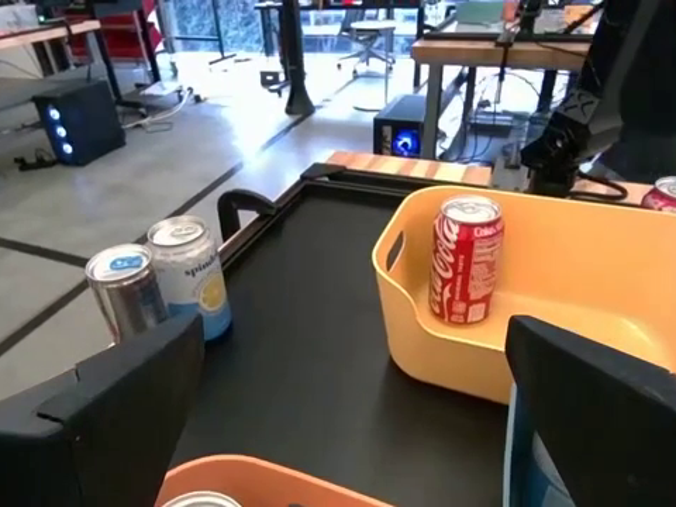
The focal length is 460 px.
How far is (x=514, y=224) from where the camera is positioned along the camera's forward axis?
1.546ft

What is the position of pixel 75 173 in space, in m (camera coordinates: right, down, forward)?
(-1.818, -0.550, 3.053)

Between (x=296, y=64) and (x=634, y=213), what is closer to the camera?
(x=634, y=213)

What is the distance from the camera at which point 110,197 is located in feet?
8.914

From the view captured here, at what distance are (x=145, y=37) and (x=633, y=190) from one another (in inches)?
174.90

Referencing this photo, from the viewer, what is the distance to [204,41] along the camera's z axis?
5.025m

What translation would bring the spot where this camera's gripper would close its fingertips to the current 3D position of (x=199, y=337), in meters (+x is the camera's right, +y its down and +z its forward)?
(-0.036, -0.001, -0.009)

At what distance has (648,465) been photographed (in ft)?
0.228

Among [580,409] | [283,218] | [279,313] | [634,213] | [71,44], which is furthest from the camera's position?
[71,44]

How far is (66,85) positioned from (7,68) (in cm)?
65.0

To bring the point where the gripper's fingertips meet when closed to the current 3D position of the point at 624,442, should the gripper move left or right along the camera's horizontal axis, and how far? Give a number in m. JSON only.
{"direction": "right", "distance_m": 0.041}

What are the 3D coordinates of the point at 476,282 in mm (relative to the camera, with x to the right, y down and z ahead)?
(131, 28, 438)

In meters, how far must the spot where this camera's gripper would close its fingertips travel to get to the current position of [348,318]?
0.390

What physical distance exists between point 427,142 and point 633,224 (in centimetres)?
176.3

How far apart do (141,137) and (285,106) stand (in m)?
1.260

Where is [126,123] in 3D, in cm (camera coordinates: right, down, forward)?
(-181.6, -111.4, 380.7)

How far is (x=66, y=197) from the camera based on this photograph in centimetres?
274.2

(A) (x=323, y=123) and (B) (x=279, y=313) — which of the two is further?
(A) (x=323, y=123)

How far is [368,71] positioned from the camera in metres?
4.756

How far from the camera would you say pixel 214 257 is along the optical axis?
438 mm

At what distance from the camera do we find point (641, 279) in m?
0.444

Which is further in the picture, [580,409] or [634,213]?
[634,213]

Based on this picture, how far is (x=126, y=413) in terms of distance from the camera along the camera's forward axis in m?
0.070

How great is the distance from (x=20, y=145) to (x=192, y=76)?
195.5 cm

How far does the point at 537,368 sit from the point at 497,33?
204.7 centimetres

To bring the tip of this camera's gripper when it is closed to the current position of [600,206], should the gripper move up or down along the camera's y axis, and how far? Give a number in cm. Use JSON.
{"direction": "up", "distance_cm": 6.4}

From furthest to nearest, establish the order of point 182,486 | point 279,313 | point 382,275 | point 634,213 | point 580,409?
1. point 279,313
2. point 634,213
3. point 382,275
4. point 182,486
5. point 580,409
